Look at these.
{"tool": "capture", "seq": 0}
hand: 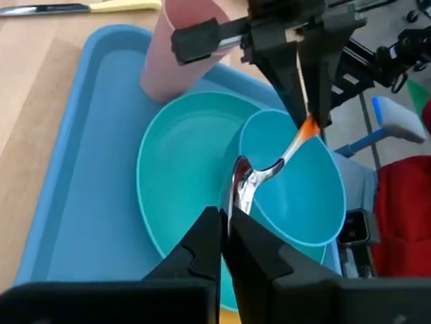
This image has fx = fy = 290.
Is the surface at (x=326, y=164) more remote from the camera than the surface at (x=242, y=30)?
Yes.
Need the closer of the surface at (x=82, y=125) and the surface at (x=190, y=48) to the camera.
surface at (x=190, y=48)
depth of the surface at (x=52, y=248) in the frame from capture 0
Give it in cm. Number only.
22.1
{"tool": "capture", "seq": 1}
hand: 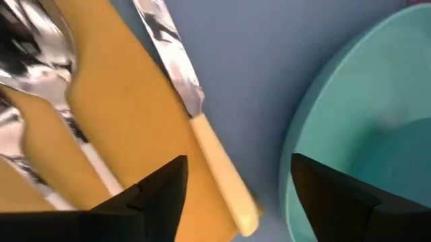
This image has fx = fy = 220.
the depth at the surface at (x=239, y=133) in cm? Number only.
15.9
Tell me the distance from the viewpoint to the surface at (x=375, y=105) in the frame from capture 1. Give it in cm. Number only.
20.2
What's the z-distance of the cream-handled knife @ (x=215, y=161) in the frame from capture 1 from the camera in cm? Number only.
14.1
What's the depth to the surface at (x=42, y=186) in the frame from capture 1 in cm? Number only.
10.8
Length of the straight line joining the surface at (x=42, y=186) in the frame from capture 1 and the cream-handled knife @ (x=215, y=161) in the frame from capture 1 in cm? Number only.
9.3
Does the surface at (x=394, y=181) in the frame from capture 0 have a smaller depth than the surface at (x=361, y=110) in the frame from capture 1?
No.
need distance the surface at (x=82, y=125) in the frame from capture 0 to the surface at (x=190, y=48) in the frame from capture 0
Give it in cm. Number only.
14.7
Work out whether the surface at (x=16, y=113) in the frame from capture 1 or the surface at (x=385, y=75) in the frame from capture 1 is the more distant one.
surface at (x=385, y=75) in the frame from capture 1
